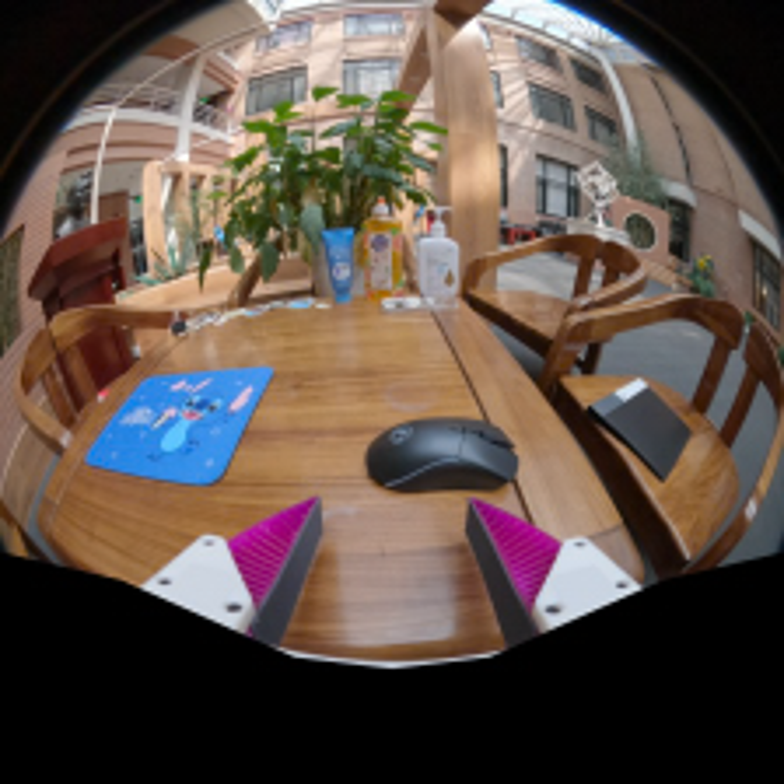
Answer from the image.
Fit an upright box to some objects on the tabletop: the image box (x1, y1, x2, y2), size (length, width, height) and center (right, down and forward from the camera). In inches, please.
1. black computer mouse: [368, 416, 518, 494], [4.6, 1.8, 1.4], [1.6, 2.0, 9.2] in

